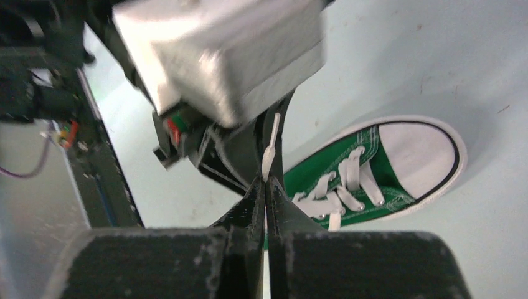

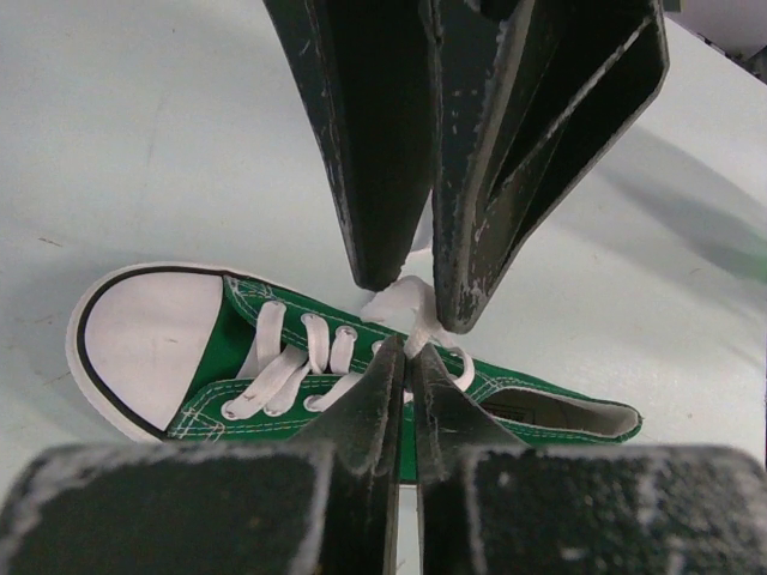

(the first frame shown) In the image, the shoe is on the right.
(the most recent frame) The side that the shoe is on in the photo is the left.
